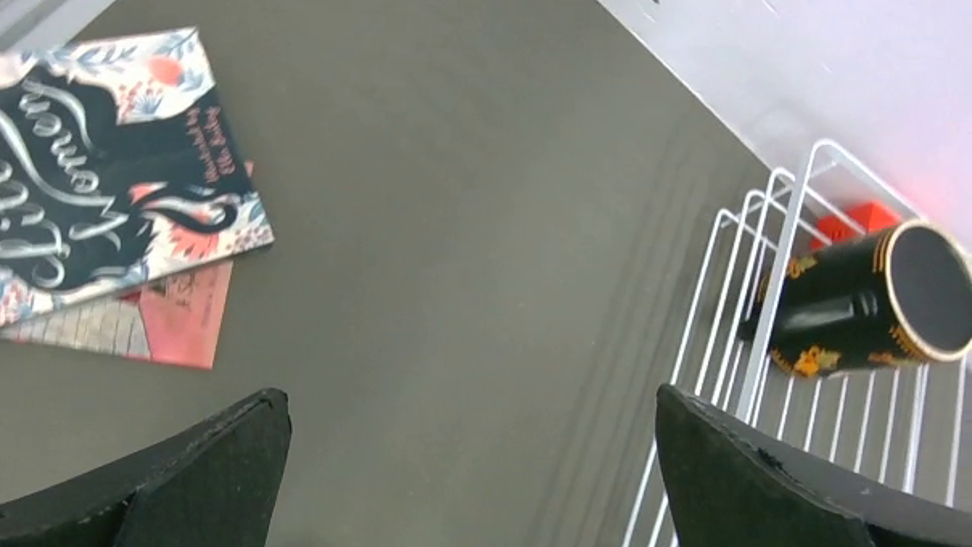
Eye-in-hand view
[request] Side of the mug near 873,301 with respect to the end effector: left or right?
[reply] right
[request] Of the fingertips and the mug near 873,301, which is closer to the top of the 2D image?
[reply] the mug near 873,301
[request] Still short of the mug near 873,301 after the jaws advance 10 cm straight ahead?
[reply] yes
